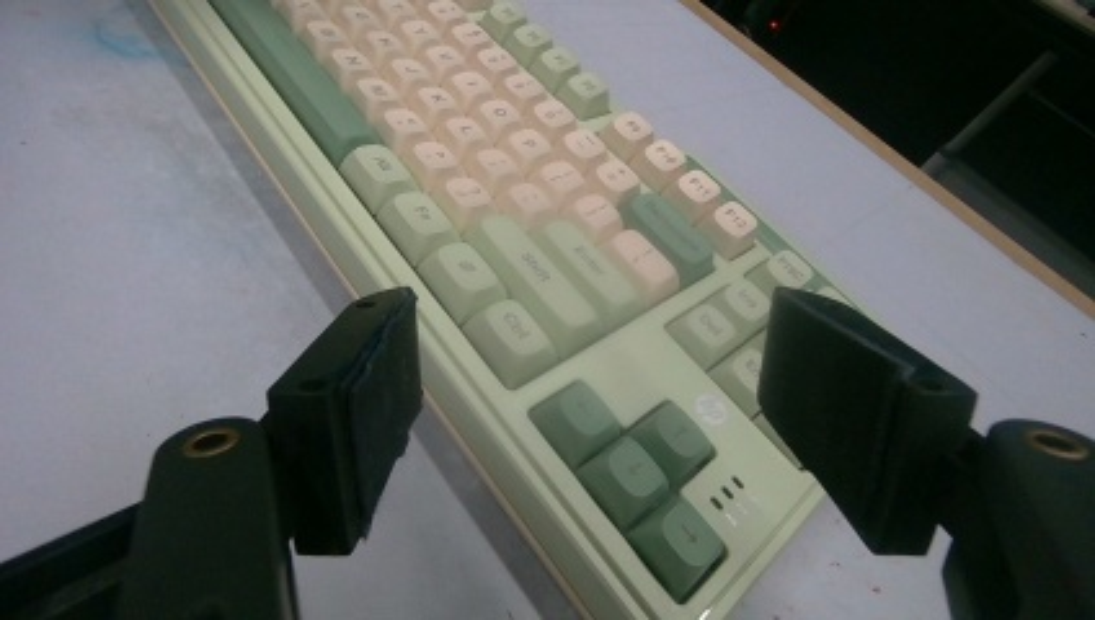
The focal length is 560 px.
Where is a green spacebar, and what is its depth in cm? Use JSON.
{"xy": [329, 114], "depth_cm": 18.4}
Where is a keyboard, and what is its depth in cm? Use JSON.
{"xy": [484, 187], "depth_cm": 19.0}
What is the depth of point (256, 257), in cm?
17.4
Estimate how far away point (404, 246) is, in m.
0.166
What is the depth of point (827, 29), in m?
1.630
